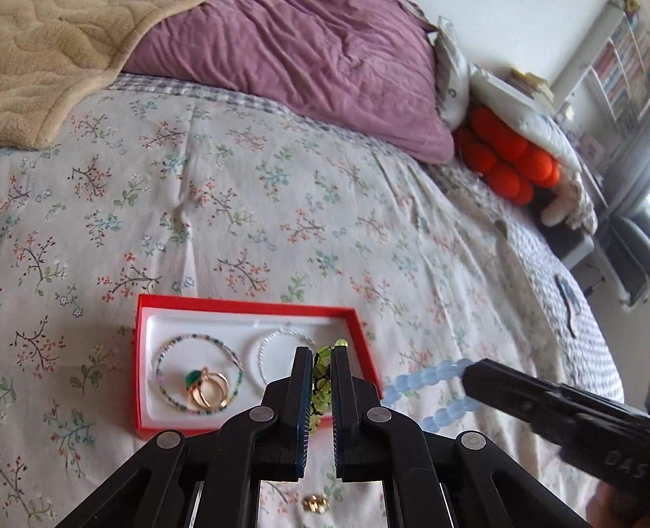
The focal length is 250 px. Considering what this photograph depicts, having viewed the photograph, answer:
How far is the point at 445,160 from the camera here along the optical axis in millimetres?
726

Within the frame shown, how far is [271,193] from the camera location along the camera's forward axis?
1.175 feet

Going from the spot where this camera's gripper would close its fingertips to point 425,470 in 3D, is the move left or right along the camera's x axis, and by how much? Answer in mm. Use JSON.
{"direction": "right", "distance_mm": 22}

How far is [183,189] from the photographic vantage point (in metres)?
0.300

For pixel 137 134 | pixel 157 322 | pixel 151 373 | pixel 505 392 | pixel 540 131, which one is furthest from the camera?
pixel 540 131

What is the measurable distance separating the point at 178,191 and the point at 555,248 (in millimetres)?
1058

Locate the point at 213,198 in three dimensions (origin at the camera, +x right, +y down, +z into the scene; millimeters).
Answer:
(-126, -84, 313)

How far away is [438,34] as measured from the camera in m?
0.637

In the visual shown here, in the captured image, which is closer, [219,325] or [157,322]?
[157,322]

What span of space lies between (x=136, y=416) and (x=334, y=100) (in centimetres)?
61.2

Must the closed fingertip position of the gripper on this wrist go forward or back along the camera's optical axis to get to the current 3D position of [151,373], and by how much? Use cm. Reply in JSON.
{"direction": "forward", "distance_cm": 3.3}

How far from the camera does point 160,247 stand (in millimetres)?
256

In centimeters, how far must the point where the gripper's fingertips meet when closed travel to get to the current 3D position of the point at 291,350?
10.8

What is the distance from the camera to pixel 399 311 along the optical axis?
36.0cm

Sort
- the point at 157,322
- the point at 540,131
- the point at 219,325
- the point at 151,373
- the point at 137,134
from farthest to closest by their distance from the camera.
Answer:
the point at 540,131 → the point at 137,134 → the point at 219,325 → the point at 157,322 → the point at 151,373

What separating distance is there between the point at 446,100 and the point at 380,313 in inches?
26.66

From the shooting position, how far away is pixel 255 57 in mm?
445

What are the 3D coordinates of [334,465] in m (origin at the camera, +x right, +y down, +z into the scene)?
(0.007, 0.163, 0.215)

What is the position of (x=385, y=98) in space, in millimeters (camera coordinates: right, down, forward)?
(138, -400, 591)

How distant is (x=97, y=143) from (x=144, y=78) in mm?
247

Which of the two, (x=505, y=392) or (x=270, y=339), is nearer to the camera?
(x=505, y=392)

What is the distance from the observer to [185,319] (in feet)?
0.650

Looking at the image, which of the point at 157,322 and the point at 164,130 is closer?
the point at 157,322

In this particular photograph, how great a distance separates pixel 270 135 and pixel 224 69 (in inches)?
8.33

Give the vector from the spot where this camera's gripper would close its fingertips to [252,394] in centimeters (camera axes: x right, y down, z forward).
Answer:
(-5.2, 5.1, 6.4)

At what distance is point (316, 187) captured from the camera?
0.396 metres

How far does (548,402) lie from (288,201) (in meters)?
0.342
